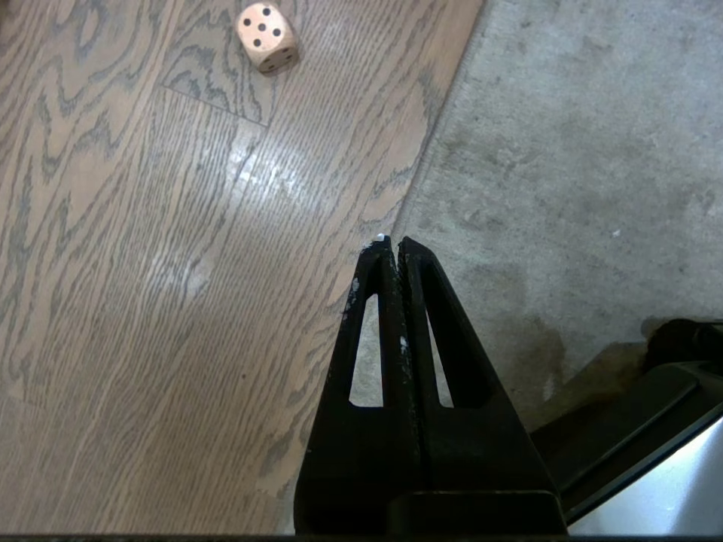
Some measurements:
(1) Locate the die and estimate the distance from the camera (centimeters).
Solution: (267, 37), 47.0 cm
